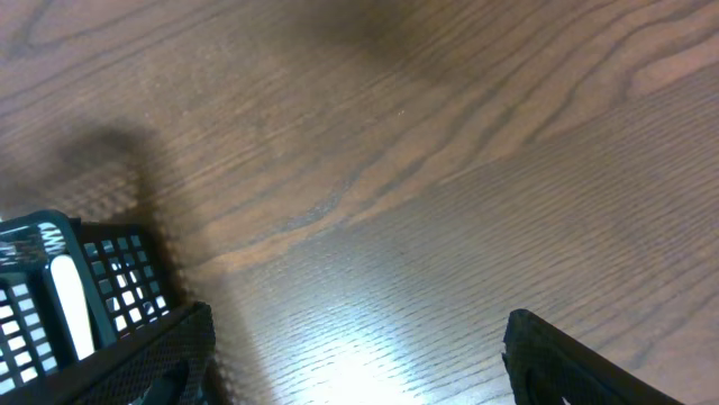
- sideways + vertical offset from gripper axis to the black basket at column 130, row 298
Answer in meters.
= 0.151 to the left, 0.089 down
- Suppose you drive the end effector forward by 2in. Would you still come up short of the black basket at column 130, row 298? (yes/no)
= Yes
